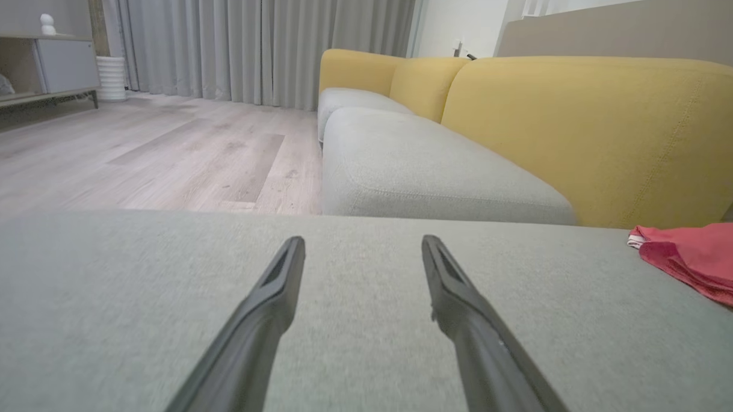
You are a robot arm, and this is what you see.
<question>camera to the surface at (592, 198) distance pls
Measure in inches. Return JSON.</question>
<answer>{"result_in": 27.0}</answer>
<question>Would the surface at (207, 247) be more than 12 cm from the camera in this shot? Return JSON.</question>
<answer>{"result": true}</answer>
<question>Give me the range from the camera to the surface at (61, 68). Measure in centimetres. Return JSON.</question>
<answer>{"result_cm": 177.3}</answer>
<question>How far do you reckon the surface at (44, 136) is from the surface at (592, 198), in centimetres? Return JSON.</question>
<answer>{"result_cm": 242.1}</answer>
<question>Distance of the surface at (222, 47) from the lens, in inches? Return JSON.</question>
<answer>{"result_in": 119.0}</answer>
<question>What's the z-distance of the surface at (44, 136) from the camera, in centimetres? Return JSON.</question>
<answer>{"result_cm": 148.4}</answer>
